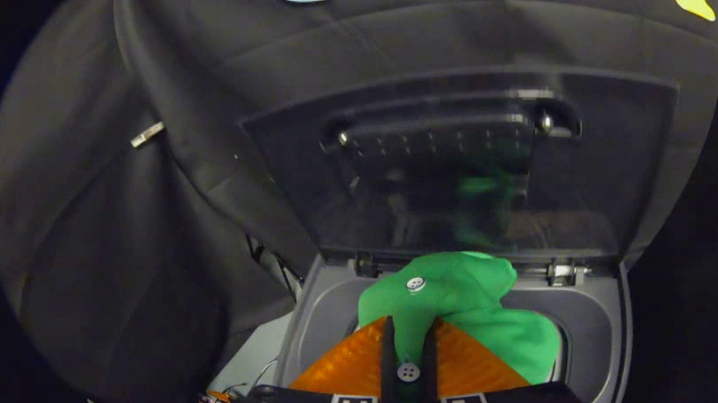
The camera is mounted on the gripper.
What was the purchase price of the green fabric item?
The photo cannot tell this.
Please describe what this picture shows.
A gripper with orange fingers holds a green cloth item with buttons over an open grey container with a dark, glossy lid, with dark fabric spread around it.
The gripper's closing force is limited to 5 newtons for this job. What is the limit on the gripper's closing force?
5 newtons
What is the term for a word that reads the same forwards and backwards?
A palindrome
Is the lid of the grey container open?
Yes, it is open.
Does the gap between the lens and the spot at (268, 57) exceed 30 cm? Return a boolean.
True
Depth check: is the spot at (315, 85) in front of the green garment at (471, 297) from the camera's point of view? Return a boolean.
False
